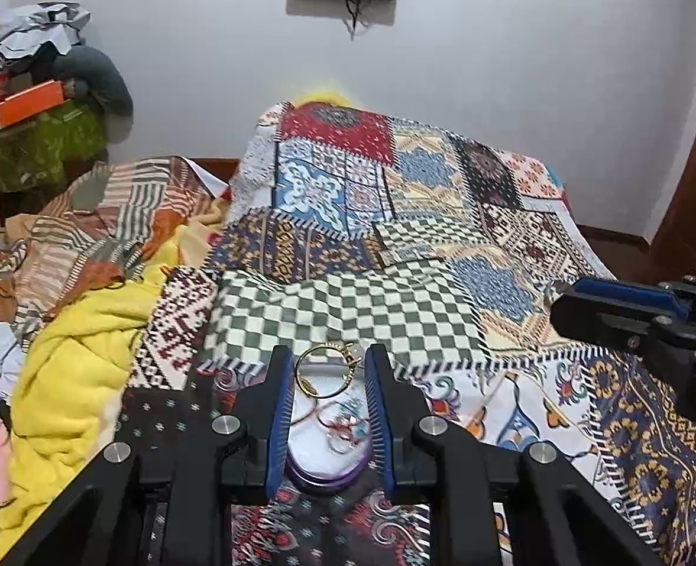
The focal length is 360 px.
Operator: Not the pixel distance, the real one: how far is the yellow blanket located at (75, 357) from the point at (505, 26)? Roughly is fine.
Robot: 167cm
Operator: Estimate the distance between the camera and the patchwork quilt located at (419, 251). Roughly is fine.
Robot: 48cm
